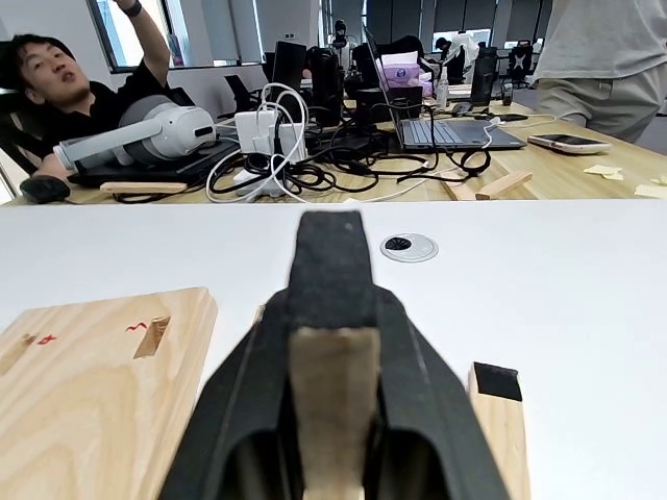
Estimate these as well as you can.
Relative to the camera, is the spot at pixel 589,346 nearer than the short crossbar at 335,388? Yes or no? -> no
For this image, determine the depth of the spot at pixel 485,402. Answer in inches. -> It's roughly 6.6 inches from the lens.
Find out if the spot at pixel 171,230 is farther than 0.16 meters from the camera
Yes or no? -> yes
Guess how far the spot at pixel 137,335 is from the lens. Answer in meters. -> Depth: 0.204 meters.
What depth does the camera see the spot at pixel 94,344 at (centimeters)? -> Close to 20.1 centimeters.
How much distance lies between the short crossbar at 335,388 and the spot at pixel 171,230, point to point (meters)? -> They're about 0.398 meters apart.
